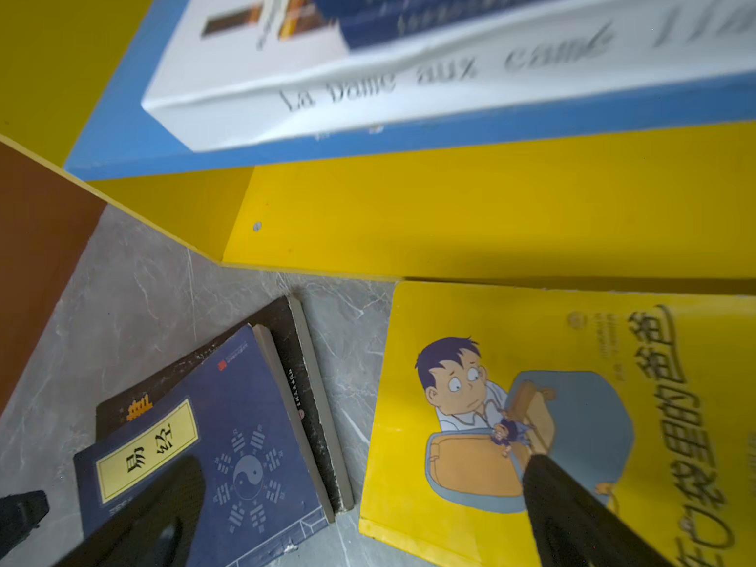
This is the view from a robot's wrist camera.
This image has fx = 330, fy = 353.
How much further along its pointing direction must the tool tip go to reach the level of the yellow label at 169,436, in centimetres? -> Roughly 11.4 centimetres ahead of the tips.
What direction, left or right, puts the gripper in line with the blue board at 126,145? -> Left, judging by the image.
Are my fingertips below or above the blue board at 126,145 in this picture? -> In the picture, the fingertips are below the blue board at 126,145.
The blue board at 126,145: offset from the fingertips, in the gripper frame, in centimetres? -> Using the gripper's own axes, the move from the fingertips to the blue board at 126,145 is 12.7 centimetres left, 7.0 centimetres up and 13.4 centimetres forward.
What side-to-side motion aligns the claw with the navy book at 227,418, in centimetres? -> 9.2 centimetres left to line up with the navy book at 227,418.
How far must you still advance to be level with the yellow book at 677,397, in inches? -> The yellow book at 677,397 is 2.0 inches ahead.
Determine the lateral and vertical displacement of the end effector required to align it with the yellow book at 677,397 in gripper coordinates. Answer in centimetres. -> In the gripper frame, pointing the fingers straight at the yellow book at 677,397 calls for a shift of 14.7 centimetres right and 2.5 centimetres down.
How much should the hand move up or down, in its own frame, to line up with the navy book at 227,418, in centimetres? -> In the gripper frame, the vertical correction needed to align with the navy book at 227,418 is 9.6 centimetres down.
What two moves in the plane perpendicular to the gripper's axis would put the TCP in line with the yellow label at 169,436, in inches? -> The alignment correction needed for the yellow label at 169,436 in gripper coordinates is 5.6 inches left and 4.8 inches down.
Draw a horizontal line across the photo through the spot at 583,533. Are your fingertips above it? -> Yes.
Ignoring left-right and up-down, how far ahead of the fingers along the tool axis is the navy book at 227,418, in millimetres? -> Around 107 millimetres to go.
